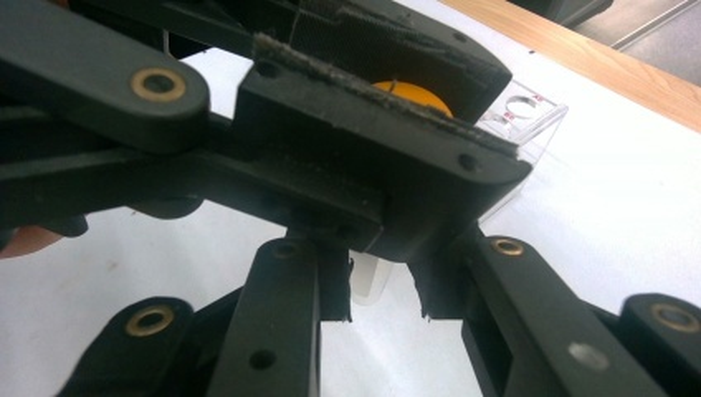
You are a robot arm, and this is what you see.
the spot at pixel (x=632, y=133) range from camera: 275 millimetres.
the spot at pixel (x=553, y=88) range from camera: 309 millimetres.
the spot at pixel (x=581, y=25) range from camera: 1662 millimetres.
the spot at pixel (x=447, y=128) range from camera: 62 millimetres.
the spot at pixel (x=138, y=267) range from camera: 215 millimetres.
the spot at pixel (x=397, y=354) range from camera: 184 millimetres.
